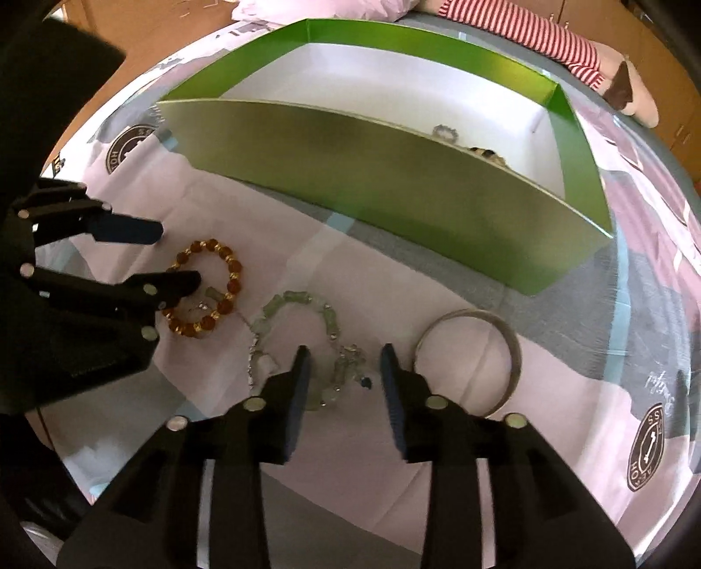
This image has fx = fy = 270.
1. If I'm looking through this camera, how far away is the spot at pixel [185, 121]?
It's 13 centimeters away.
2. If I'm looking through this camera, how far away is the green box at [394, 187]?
It's 12 centimeters away.
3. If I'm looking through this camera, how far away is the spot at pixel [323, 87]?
It's 22 centimeters away.
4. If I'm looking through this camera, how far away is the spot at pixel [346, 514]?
It's 9 centimeters away.
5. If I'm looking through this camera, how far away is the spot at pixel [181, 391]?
It's 12 centimeters away.
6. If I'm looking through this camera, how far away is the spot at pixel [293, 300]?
It's 14 centimeters away.
